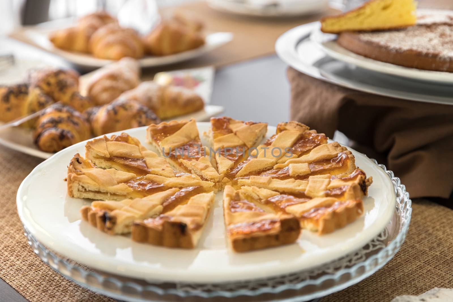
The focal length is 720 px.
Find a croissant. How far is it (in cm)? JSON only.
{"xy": [166, 99], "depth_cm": 92.8}
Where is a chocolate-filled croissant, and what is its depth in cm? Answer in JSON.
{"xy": [120, 117], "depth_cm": 84.4}
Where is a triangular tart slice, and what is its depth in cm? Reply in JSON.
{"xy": [122, 182], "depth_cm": 64.4}
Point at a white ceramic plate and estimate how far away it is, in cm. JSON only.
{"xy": [212, 245], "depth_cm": 58.0}
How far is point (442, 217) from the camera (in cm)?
72.9
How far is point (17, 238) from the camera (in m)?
0.692
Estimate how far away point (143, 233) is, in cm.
57.0
